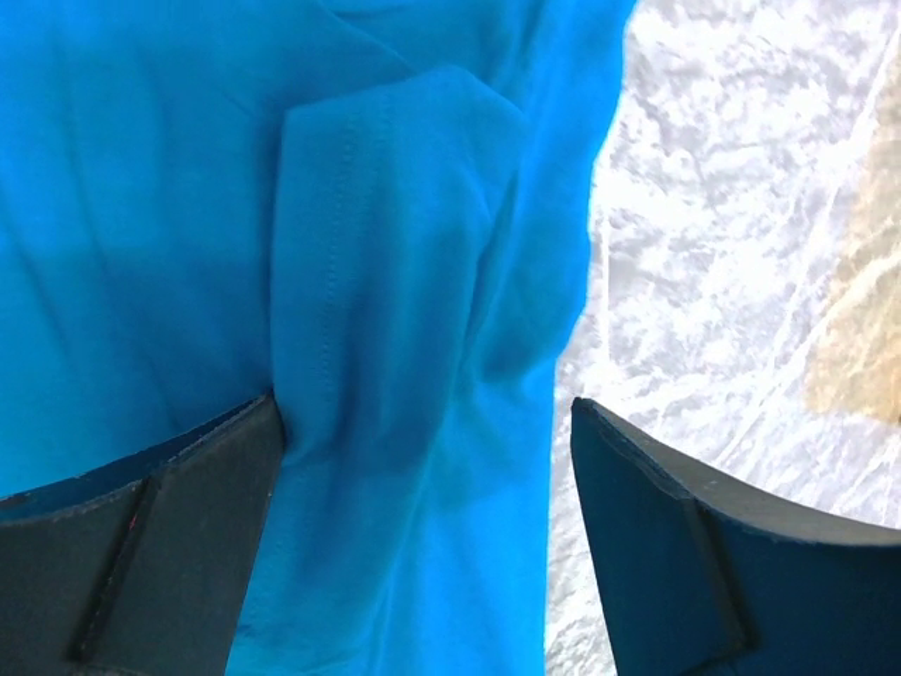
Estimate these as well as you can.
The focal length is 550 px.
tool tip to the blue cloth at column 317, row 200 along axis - 3 cm
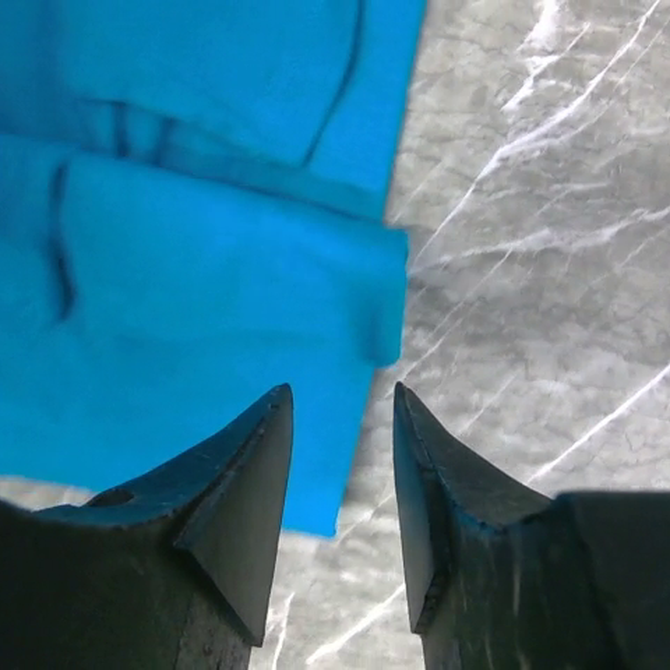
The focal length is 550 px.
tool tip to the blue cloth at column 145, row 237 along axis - 6 cm
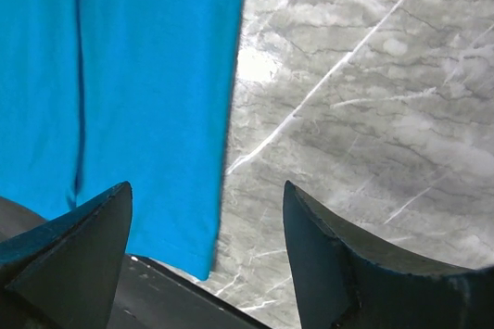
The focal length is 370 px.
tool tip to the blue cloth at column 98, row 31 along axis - 12 cm
